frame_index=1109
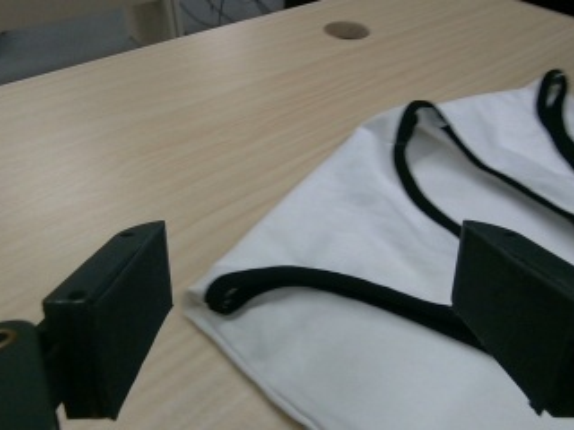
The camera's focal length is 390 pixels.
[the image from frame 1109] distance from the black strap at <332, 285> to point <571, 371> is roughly 12.4 centimeters
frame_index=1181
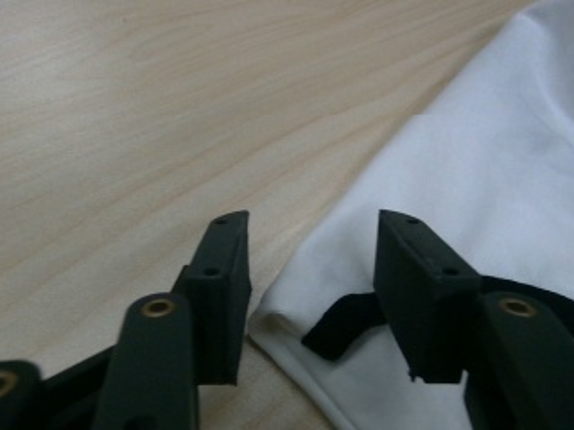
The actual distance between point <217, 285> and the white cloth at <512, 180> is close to 11.7 centimeters.
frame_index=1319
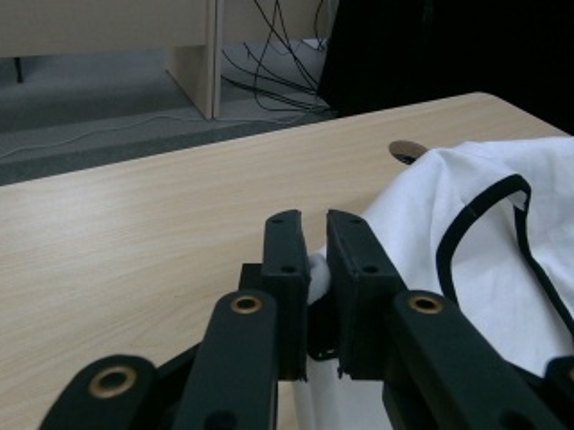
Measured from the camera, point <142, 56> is 206.6 centimeters away.
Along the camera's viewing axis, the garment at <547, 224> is 23.8 centimeters out.
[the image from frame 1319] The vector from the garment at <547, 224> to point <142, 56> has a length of 222.4 centimeters.
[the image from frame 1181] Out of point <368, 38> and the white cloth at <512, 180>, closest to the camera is the white cloth at <512, 180>.
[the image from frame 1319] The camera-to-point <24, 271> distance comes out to 23.4 centimeters.
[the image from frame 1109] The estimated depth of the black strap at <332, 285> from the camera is 18.9 centimeters.
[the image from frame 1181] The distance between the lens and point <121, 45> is 15.0 centimeters.
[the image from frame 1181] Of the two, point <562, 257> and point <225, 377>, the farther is point <562, 257>.
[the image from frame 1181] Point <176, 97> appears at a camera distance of 14.1 centimeters.
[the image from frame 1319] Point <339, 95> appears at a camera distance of 157.7 centimeters.
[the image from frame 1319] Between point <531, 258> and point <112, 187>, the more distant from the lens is point <112, 187>.
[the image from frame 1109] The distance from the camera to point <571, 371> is 6.7 centimeters.
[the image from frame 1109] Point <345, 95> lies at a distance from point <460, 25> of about 22.0 centimeters.
